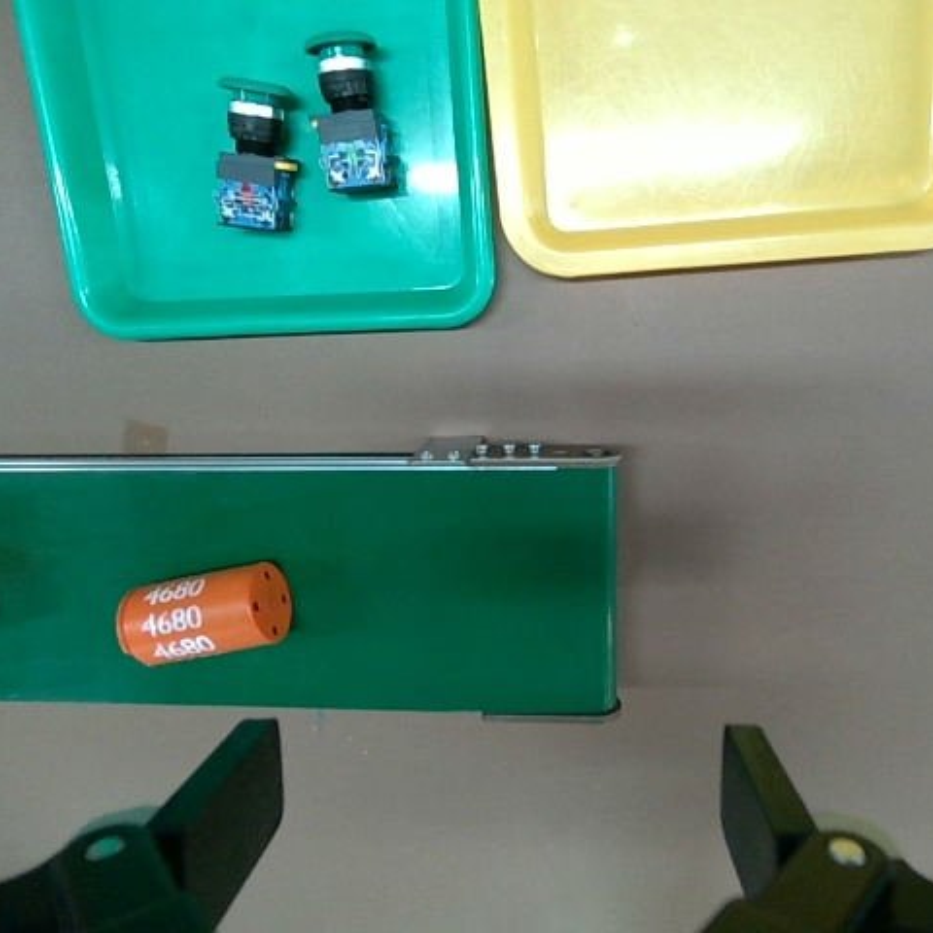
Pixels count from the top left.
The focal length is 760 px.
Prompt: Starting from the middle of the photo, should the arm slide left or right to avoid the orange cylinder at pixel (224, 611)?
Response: Right

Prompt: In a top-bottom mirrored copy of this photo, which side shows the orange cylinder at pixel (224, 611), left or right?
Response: Left

